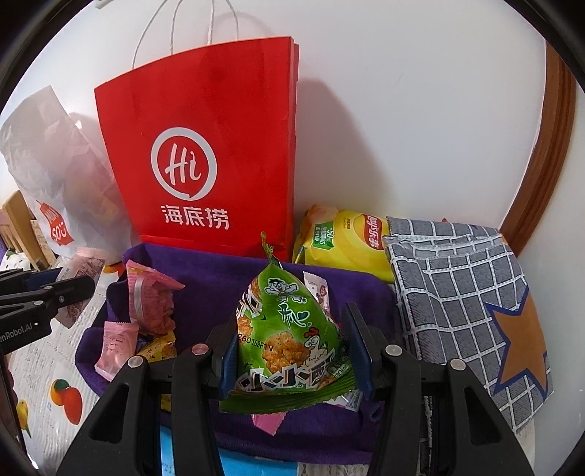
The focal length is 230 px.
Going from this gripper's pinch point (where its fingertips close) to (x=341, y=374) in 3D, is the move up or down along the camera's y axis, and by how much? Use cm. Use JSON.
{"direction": "down", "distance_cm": 2.1}

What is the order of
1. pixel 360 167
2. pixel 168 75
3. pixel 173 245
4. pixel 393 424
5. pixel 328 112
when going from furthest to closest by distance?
1. pixel 360 167
2. pixel 173 245
3. pixel 328 112
4. pixel 168 75
5. pixel 393 424

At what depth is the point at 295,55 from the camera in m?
0.137

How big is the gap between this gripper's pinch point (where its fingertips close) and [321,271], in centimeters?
14.0

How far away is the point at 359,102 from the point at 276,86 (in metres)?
0.159

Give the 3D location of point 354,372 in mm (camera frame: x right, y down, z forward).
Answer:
(24, 51, 81)

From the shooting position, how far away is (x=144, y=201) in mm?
234

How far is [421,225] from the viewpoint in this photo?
0.293 metres

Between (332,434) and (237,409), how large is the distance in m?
0.137

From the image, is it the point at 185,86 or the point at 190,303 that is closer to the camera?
the point at 185,86

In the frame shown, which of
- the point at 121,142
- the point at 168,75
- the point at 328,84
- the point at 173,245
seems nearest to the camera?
the point at 168,75

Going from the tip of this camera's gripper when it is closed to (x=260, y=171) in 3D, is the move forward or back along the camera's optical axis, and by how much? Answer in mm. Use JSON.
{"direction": "forward", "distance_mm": 68}

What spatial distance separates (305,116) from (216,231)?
19.0 cm

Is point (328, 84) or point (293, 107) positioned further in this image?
point (328, 84)

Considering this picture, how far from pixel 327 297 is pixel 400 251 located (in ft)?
0.335

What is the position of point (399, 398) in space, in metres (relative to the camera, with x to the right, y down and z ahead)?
(0.030, 0.043, 0.050)

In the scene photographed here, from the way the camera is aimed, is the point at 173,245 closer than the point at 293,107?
No

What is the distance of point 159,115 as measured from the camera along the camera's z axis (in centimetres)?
15.9

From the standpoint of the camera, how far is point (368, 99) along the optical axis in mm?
239

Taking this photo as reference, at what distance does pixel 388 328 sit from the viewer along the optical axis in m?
0.212

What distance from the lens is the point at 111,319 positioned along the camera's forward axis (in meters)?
0.198

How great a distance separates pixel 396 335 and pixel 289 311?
191 millimetres

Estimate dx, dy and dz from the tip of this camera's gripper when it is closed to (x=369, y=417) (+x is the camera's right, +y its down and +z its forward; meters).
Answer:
(0.062, 0.110, 0.020)

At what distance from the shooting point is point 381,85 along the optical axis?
0.223 meters

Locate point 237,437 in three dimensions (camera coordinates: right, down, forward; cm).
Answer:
(-5.5, 17.3, 14.9)

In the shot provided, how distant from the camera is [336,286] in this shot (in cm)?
26.2

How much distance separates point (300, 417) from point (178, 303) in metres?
0.194
